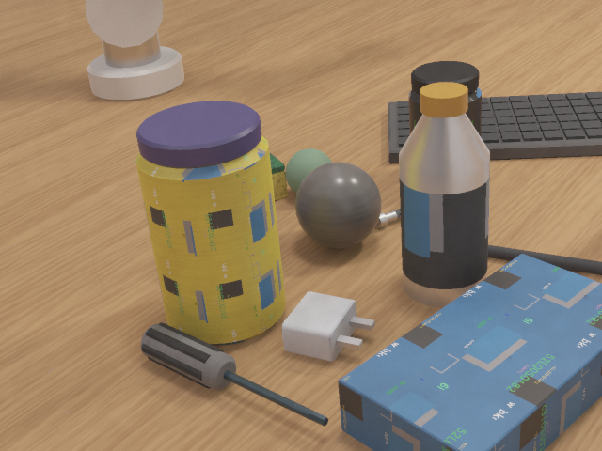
From the box @ (499, 365), how far is the bottle @ (444, 199)?
[1] 0.122m [2] 0.041m [3] 0.070m
1
The box @ (499, 365) — depth?
[1] 0.466m [2] 0.217m
1
Compute the depth of the bottle @ (444, 199) in camera coordinates.
[1] 0.193m [2] 0.911m [3] 0.324m [4] 0.543m
4
Report the depth value at the ball @ (338, 205).
[1] 0.624m [2] 1.277m [3] 2.611m
1
Need the closer of the point at (141, 60) and the jar @ (212, 220) to the camera.
[1] the jar @ (212, 220) [2] the point at (141, 60)
1
Distance from the ball @ (338, 205) to the point at (392, 209)?
[1] 0.780m [2] 0.204m [3] 0.104m [4] 0.399m
3
